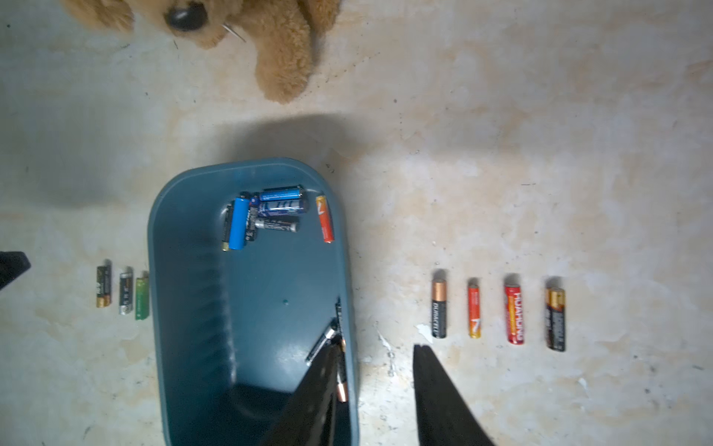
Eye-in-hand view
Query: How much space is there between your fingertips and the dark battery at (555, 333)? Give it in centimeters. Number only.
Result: 20.3
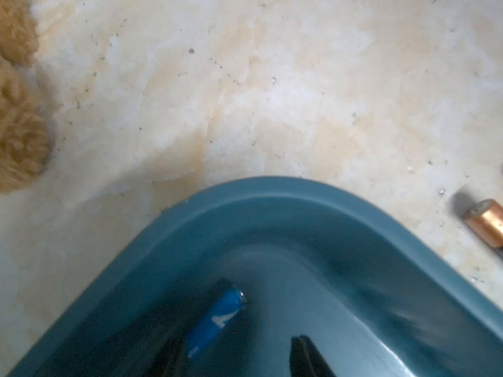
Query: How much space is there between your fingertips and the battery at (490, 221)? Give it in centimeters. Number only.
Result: 11.9
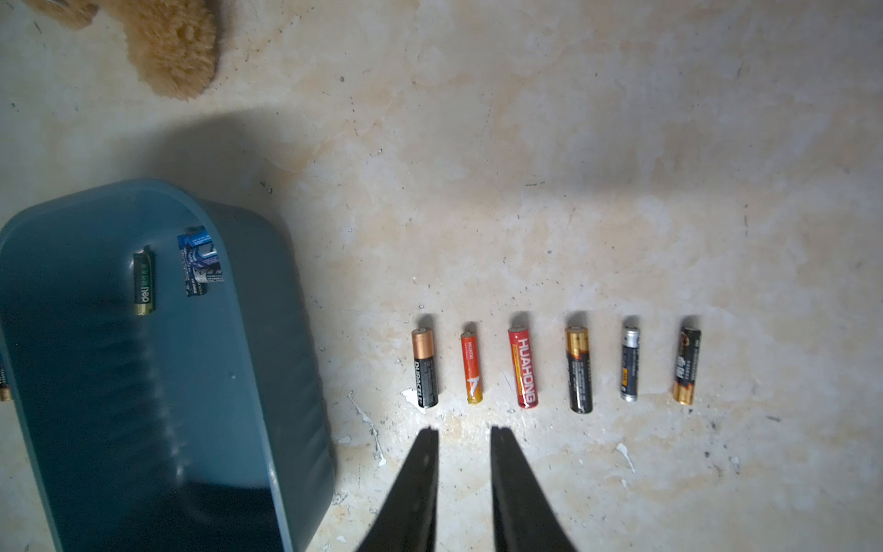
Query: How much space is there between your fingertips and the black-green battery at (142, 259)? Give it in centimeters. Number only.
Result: 27.6
